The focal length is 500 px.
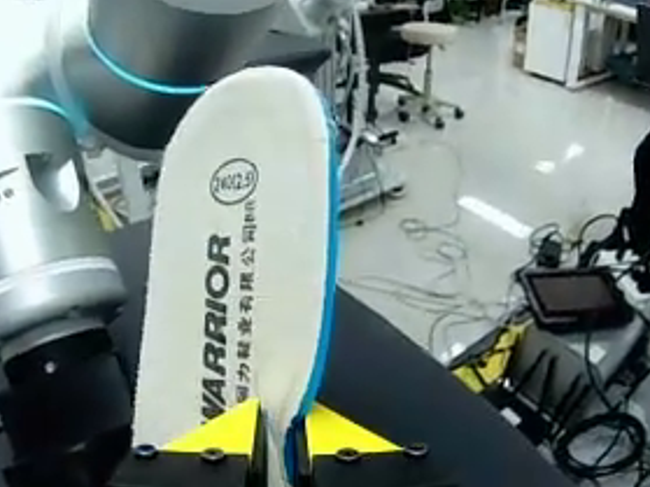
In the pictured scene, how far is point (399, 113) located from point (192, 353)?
9.577 ft

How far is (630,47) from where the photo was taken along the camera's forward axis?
11.695ft

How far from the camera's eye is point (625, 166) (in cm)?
237.3

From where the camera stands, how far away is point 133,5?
0.188 metres

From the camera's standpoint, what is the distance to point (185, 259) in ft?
0.443

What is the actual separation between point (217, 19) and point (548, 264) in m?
1.696

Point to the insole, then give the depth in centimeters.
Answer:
(245, 241), 12.4 centimeters

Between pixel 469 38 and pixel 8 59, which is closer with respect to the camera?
pixel 8 59

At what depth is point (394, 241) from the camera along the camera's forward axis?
1.842 metres

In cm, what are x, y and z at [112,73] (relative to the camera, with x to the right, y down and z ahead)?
(-10.9, -8.8, 22.8)

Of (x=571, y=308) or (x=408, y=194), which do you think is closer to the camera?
(x=571, y=308)

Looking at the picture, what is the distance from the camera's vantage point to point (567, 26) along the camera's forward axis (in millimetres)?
3188

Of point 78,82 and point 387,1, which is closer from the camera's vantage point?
point 78,82

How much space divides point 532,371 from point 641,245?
49.8cm

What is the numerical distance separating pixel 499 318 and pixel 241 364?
4.951 feet

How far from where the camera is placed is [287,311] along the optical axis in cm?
11.5

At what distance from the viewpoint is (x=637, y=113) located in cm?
307.0

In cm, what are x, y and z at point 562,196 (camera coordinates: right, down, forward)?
(111.3, -20.7, 210.7)
